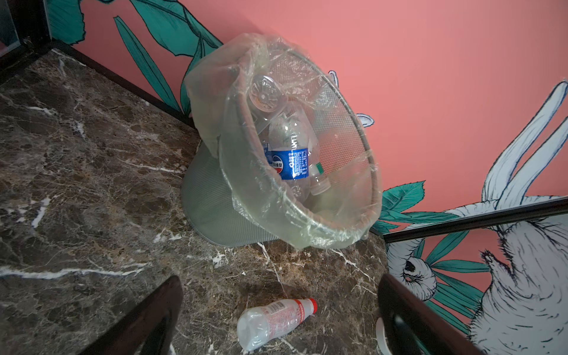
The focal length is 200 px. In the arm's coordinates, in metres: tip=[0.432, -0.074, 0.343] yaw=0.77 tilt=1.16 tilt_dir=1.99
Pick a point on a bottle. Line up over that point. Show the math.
Bottle: pixel (267, 322)
Going straight down, the gripper lands at: (144, 301)
Error right in the image ≈ 0.190 m
Error up in the image ≈ -0.028 m
Image right, in the arm's axes = (cos(yaw), sin(yaw)) = (cos(0.77), sin(0.77)) = (0.718, 0.696)
Image up, in the arm's axes = (-sin(yaw), cos(yaw)) = (-0.696, 0.718)
Move = error right × image right + error up × image up = 0.190 × (0.718, 0.696) + (-0.028) × (-0.696, 0.718) = (0.156, 0.112) m
Goal = tip + move = (0.432, -0.074) + (0.156, 0.112) = (0.588, 0.038) m
Distance to move = √(0.156² + 0.112²) = 0.192 m
Lined up already (within 0.02 m)? 0.192 ≥ 0.02, so no
